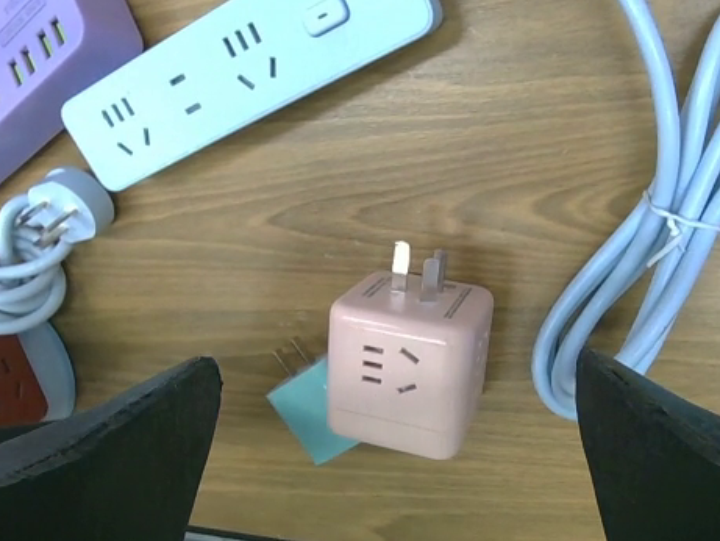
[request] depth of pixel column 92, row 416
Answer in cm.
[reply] About 10.9 centimeters from the camera.
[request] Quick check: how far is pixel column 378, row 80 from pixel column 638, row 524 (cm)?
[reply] Just about 20.8 centimeters.
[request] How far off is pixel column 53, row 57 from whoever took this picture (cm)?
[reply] I'd estimate 27.3 centimeters.
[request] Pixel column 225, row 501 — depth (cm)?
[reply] It's about 35.8 centimeters away.
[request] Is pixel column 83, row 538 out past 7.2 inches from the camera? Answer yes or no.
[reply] No.
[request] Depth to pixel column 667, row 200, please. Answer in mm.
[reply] Roughly 204 millimeters from the viewpoint.
